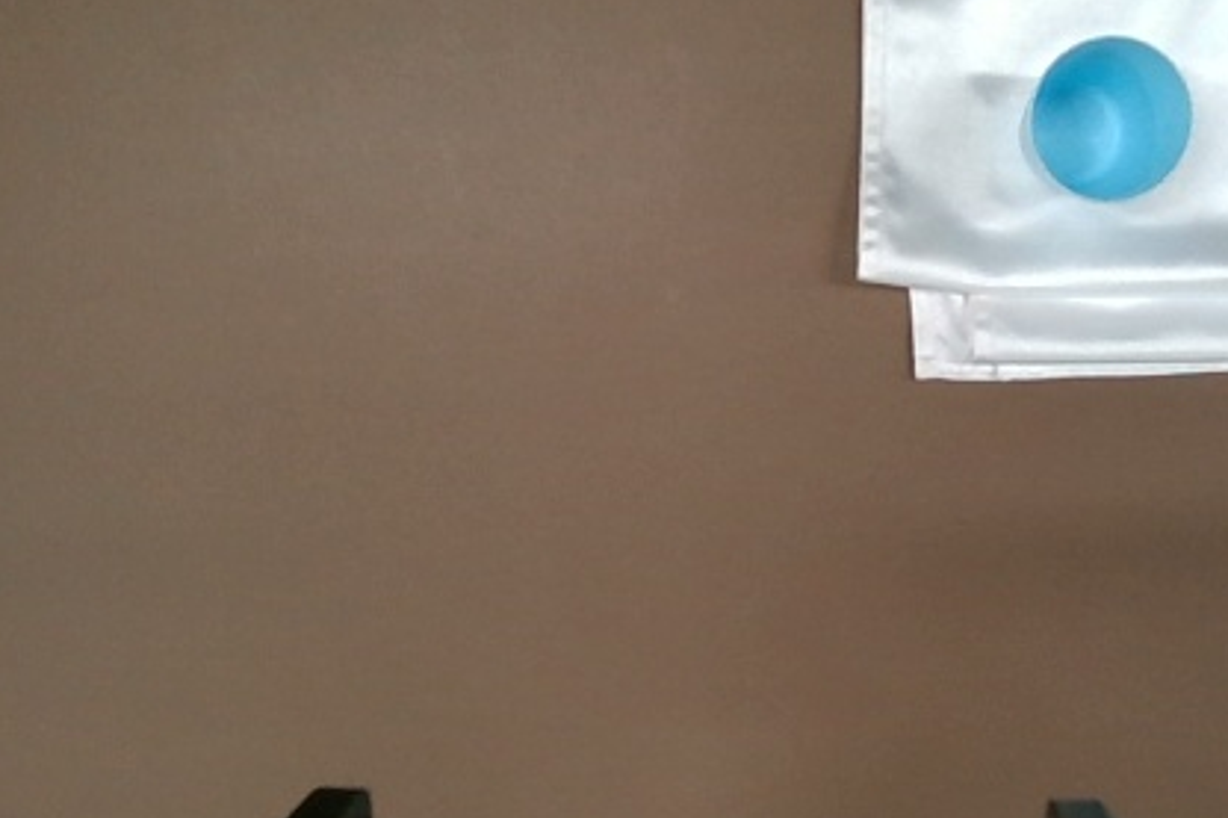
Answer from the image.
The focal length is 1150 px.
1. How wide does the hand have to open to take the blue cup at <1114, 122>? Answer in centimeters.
My estimate is 7.8 cm.
